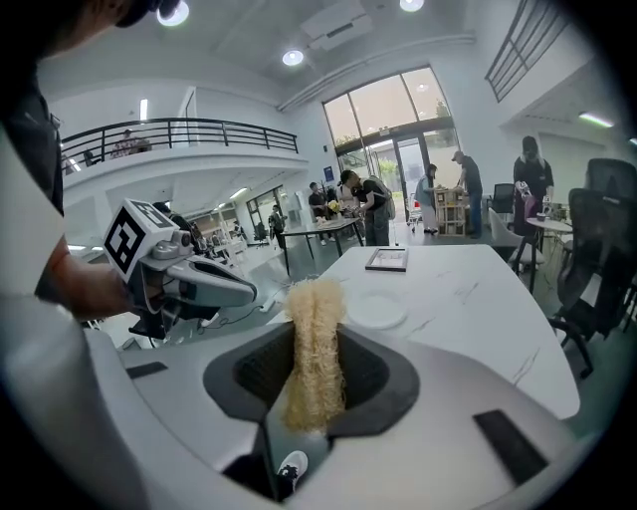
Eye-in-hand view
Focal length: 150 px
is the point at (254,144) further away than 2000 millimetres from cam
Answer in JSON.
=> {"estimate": true}
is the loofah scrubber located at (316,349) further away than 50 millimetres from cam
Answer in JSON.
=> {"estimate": true}
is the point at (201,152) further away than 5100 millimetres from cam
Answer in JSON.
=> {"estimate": false}
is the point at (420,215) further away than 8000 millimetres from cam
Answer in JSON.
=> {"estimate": false}
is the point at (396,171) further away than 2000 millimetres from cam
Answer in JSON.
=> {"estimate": true}
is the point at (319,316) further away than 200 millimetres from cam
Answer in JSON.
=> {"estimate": false}
